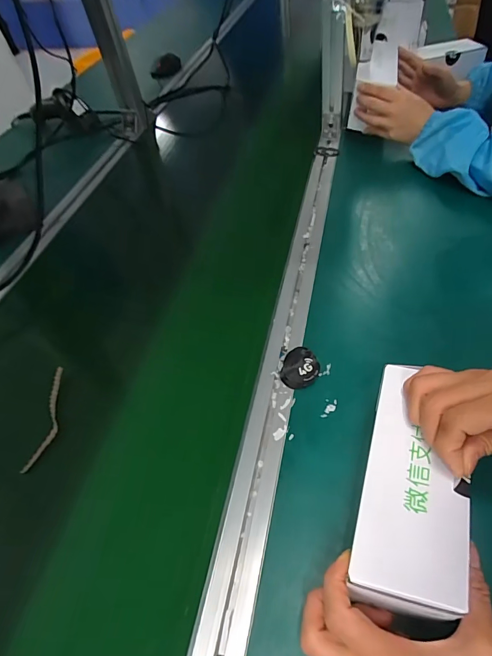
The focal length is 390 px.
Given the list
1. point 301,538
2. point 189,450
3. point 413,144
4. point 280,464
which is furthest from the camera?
point 189,450

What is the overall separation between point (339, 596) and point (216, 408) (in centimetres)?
60.9

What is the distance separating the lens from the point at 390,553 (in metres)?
0.23

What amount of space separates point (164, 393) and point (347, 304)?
0.47 metres

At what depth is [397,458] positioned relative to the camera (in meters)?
0.28

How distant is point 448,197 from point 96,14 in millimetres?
720

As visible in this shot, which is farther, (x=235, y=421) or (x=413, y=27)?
(x=413, y=27)

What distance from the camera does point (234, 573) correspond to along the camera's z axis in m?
0.33

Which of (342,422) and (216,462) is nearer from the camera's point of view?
(342,422)

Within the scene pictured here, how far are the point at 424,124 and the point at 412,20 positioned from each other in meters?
0.40

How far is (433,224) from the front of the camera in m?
0.59

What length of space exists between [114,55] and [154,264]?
0.40 metres

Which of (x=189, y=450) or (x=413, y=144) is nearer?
(x=413, y=144)

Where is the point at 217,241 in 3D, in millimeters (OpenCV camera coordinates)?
(-57, -204, 1010)

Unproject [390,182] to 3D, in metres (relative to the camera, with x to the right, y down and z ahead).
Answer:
(0.263, -0.252, 0.684)

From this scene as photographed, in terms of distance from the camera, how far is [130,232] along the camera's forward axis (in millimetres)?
930

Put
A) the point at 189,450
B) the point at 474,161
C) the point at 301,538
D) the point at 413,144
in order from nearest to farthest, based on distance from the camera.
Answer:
the point at 301,538
the point at 474,161
the point at 413,144
the point at 189,450

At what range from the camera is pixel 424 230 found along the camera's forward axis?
58.7 cm

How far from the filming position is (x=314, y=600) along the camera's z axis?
0.25 m

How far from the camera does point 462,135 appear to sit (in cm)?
62.6

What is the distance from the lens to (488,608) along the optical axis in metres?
0.21

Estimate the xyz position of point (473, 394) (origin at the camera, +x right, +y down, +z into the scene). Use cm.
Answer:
(16.2, 4.8, 24.7)

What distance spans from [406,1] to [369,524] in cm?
104.8
